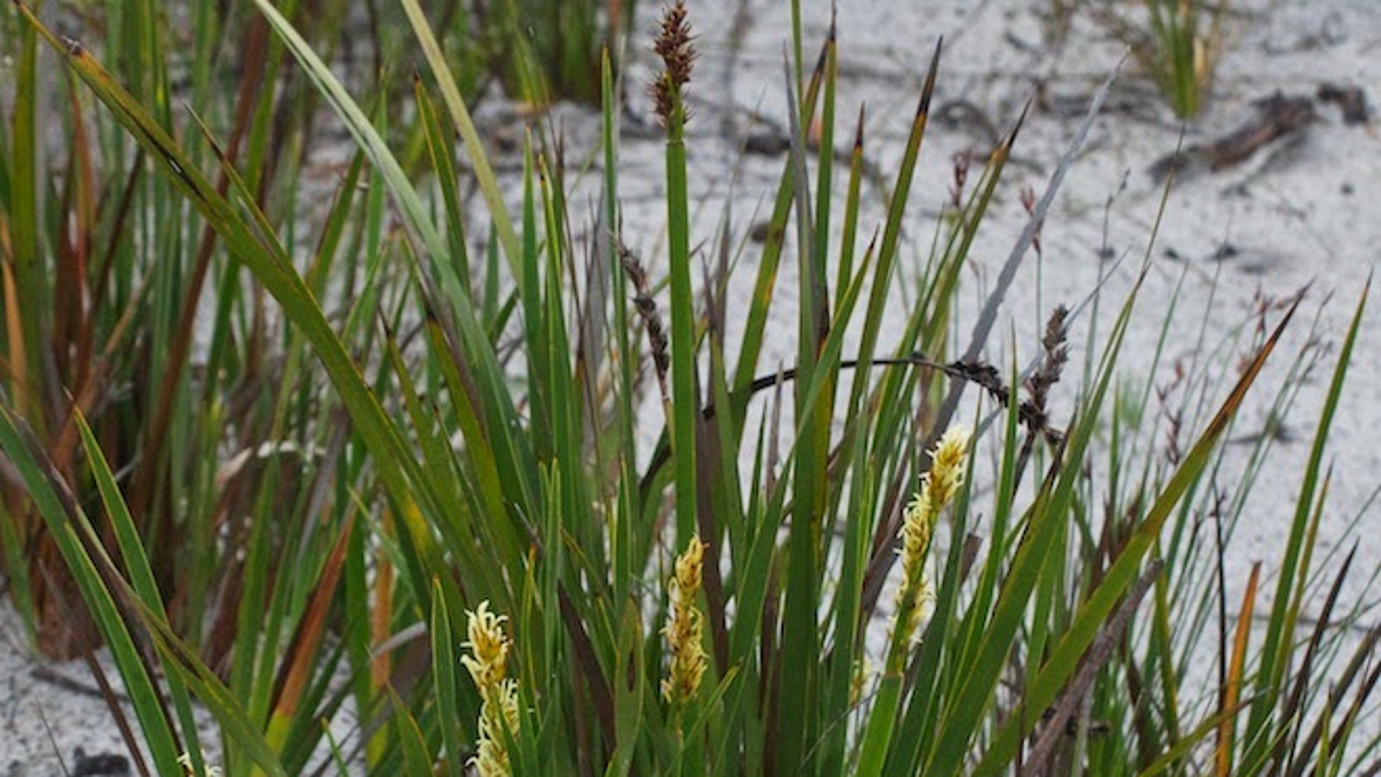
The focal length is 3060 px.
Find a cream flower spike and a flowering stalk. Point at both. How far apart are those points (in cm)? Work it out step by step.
Cream flower spike: pixel (686, 627), depth ≈ 91.3 cm
Flowering stalk: pixel (924, 535), depth ≈ 94.2 cm
Offset across the image ≈ 8.0 cm
Depth offset = 94.2 - 91.3 = 2.9 cm
Distance = sqrt(offset across the image^2 + depth offset^2) = sqrt(8.0^2 + 2.9^2) = 8.5 cm
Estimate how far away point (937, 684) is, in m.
1.022
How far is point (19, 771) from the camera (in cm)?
137.4
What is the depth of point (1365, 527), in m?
1.736
